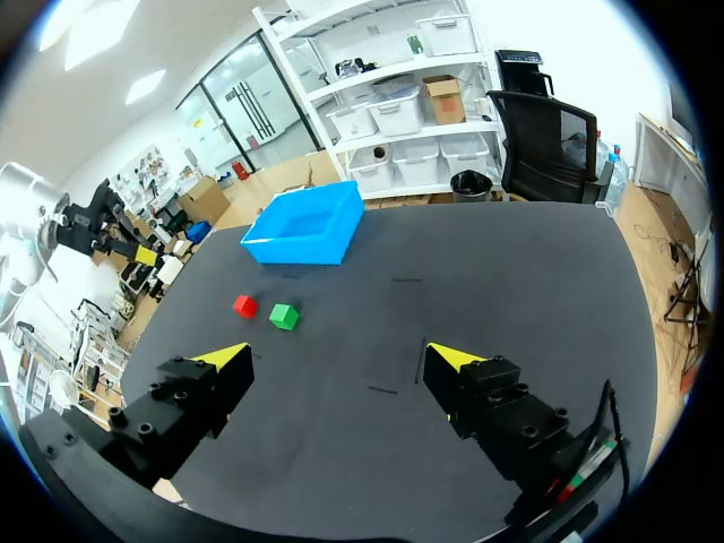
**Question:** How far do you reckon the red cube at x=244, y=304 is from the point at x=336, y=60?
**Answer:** 70.1 in

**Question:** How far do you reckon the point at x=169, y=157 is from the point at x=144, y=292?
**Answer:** 96.8 in

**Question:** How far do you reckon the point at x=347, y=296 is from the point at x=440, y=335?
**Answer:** 6.0 in

